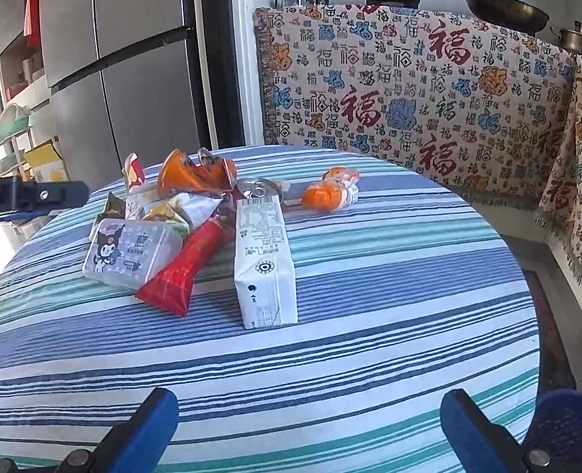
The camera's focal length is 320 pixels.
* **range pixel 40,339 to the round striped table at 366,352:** 288 mm
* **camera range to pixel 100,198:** 462 mm
